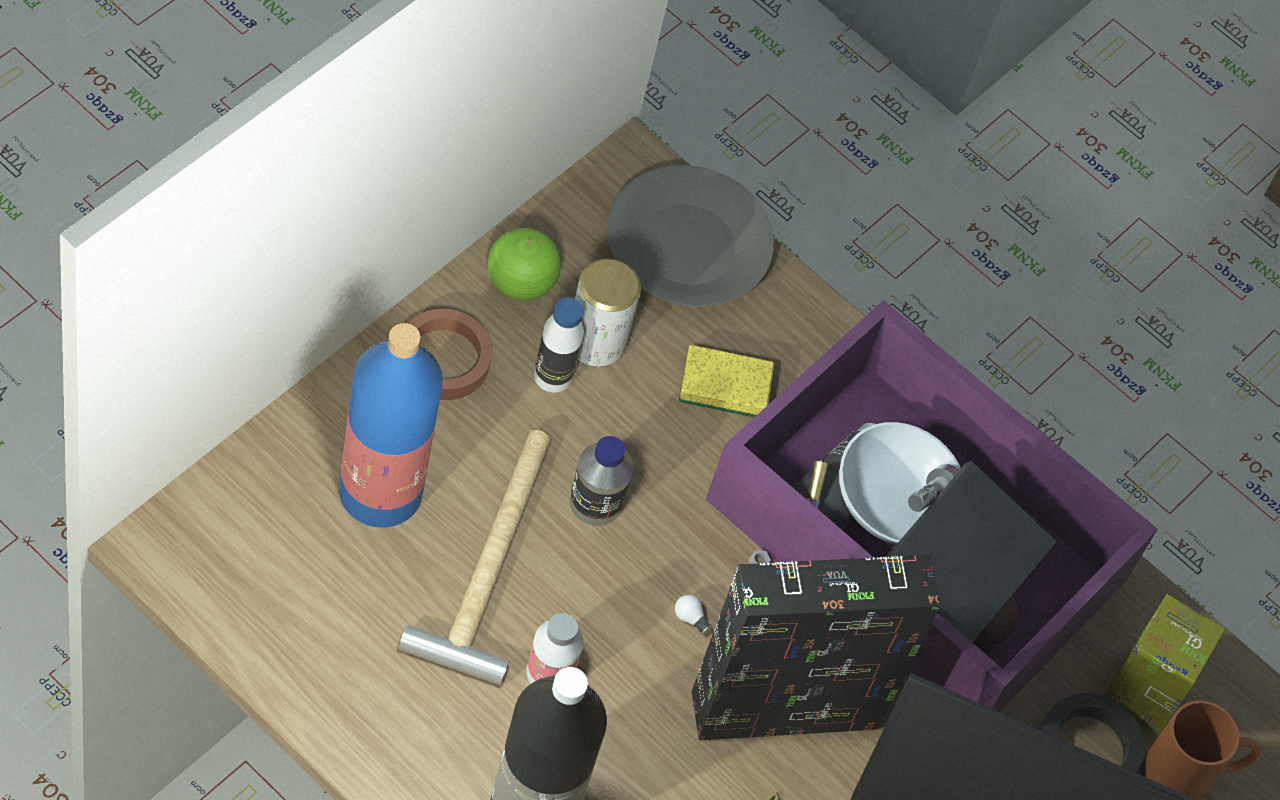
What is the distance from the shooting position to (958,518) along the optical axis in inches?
127.89

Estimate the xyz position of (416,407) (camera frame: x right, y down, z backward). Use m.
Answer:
(-0.219, 0.007, -3.087)

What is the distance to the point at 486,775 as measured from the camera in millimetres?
3162

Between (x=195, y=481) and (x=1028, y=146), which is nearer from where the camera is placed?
(x=195, y=481)

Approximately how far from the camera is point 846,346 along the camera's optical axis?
3.338 m

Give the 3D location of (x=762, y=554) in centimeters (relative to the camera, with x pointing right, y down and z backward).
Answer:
(12.9, 16.3, -332.5)

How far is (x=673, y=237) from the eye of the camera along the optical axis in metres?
3.516

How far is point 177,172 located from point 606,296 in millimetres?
661

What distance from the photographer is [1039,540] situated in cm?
326.6

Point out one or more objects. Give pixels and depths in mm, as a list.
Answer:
- box [975, 548]: 3248 mm

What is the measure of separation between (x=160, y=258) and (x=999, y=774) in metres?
0.958

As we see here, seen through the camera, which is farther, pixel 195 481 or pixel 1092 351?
pixel 1092 351

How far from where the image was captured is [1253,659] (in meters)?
3.357

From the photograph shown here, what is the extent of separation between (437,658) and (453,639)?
0.025 metres

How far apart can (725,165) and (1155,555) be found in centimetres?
83.9

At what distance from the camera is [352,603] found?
10.617ft

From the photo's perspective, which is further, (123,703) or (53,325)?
(53,325)

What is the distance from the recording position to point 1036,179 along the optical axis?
15.260ft
